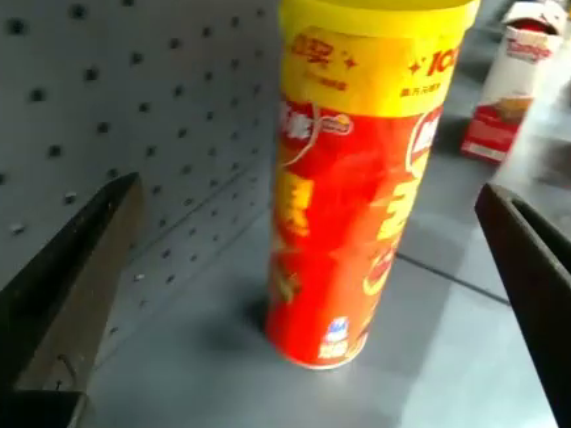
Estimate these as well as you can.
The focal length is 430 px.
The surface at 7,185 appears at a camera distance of one hundred sixty-two millimetres.
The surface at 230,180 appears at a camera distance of three hundred five millimetres.
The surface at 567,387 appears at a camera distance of eighty-eight millimetres.
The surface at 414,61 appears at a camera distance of one hundred forty-four millimetres.
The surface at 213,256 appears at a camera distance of three hundred twenty-two millimetres.
